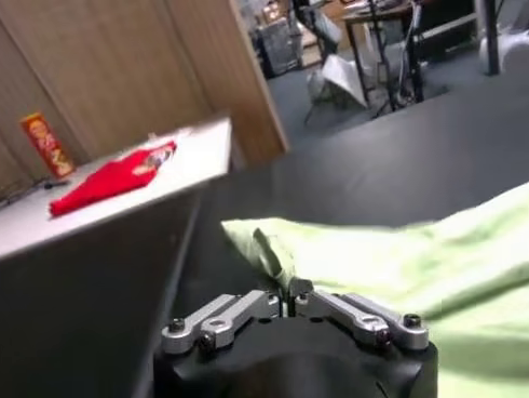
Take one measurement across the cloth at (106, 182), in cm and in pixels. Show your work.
Real span ~ 29.4 cm
Opposite edges: (49, 207), (172, 154)
Apparent span = sqrt((172 - 49)**2 + (207 - 154)**2) = 134 px
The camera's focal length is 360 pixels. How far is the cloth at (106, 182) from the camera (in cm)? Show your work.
Distance = focal length * real span / apparent span = 360 * 29.4 / 134 = 79.0 cm
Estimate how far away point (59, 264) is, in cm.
55.1
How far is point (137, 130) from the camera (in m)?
1.345
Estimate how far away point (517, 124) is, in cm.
41.3
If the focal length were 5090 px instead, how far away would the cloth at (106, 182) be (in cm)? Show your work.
Distance = focal length * real span / apparent span = 5090 * 29.4 / 134 = 1116.8 cm
